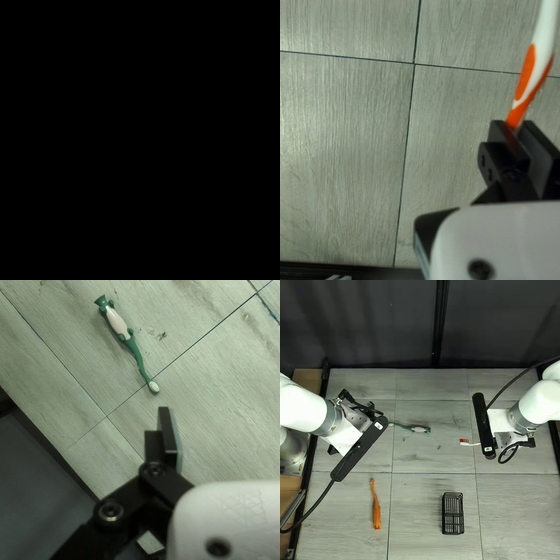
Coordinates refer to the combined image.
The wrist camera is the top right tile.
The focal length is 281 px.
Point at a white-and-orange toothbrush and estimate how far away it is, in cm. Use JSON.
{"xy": [539, 57], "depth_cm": 11.6}
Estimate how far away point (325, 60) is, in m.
0.320
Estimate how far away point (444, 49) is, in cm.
31.8
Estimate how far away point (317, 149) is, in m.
0.359
